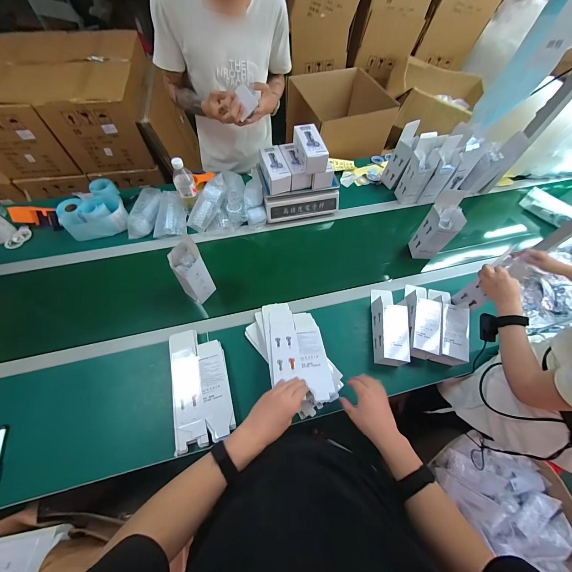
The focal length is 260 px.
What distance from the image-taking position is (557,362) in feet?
1.837

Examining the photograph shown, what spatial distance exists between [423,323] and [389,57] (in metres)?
2.119

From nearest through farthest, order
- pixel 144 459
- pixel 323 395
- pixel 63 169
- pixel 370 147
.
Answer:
pixel 323 395 → pixel 144 459 → pixel 370 147 → pixel 63 169

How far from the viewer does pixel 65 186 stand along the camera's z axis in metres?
1.466

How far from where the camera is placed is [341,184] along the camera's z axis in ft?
3.642

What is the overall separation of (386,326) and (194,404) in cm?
57.1

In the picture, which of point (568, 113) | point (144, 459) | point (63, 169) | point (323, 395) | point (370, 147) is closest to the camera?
point (323, 395)

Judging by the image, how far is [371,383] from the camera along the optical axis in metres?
0.582

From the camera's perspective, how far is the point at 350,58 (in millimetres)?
1839

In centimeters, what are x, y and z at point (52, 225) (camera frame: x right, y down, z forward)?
(-84.2, -21.8, 92.2)

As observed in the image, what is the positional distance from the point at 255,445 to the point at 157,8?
1.104m

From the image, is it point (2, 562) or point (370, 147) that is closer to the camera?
point (2, 562)

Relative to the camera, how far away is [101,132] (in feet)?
4.169

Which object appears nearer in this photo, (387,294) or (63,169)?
(387,294)

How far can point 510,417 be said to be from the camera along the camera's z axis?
2.094 ft

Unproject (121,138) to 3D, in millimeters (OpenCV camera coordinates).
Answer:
(-845, -761, 1316)

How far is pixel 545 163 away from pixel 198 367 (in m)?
1.552

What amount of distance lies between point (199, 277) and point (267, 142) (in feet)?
2.220

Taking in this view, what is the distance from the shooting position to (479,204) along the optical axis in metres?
1.296

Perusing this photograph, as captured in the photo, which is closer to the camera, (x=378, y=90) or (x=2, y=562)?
(x=2, y=562)

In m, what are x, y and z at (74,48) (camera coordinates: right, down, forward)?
(-1.132, -1.265, 1.365)

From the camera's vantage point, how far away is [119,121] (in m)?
1.244

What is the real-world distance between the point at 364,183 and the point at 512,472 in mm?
1220
